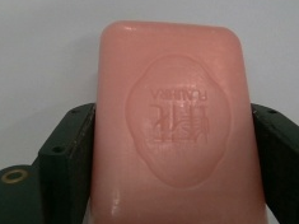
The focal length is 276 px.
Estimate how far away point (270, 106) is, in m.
0.126
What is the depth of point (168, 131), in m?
0.079
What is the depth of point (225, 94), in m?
0.085
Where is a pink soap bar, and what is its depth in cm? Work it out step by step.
Location: (177, 140)
Edges: (96, 137), (253, 137)
Size in the image = 253 - 96 = 157 px
Real size: about 4.7 cm
Distance from the camera = focal length * real size / size in the image = 276 * 4.7 / 157 = 8.3 cm
